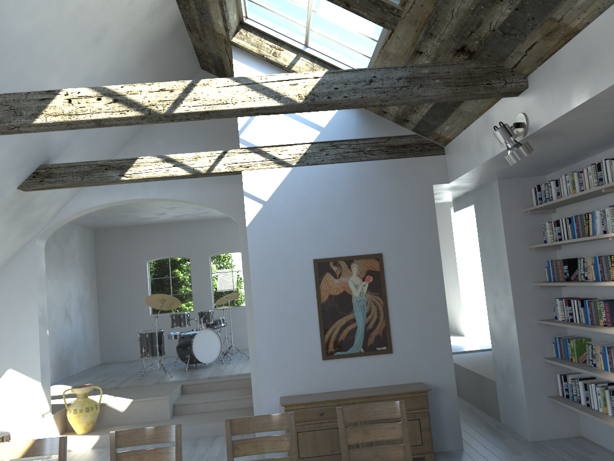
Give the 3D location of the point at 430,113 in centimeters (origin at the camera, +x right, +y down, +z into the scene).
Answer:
(120, -113, 516)

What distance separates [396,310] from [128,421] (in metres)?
4.16

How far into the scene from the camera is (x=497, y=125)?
14.5 ft

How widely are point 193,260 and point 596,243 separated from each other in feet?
28.6

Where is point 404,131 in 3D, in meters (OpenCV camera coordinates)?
(1.06, -1.08, 5.79)

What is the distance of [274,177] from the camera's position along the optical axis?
223 inches

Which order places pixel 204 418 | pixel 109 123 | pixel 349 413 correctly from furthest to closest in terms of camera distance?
pixel 204 418
pixel 109 123
pixel 349 413

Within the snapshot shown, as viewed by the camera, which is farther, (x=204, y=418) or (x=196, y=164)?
(x=204, y=418)

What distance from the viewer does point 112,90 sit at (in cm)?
369

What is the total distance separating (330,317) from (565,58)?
10.8 ft

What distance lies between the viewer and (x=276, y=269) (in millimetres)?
5578

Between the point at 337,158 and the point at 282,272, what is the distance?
1358 millimetres

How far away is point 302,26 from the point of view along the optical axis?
5330 millimetres

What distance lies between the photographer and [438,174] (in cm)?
576

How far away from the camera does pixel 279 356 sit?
549 centimetres

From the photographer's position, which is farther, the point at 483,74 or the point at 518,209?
the point at 518,209

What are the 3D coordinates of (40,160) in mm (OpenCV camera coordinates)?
(-2769, -726, 5525)

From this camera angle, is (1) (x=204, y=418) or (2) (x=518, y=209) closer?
(2) (x=518, y=209)

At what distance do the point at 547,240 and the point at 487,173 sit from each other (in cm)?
98

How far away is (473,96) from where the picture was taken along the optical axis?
12.9 feet

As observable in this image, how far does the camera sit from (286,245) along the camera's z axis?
221 inches

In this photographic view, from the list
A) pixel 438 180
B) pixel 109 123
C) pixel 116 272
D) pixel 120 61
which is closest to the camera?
pixel 109 123

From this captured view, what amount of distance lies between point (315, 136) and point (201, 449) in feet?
12.8
